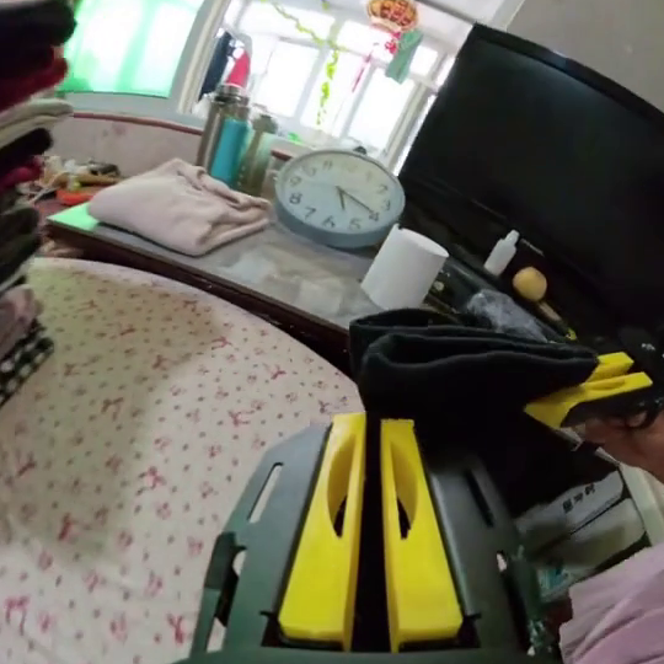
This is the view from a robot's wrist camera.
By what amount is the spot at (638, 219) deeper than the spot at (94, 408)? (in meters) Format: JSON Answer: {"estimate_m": 0.378}
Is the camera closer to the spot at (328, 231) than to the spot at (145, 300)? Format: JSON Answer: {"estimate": false}
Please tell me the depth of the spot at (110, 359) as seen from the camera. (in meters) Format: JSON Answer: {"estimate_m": 0.500}
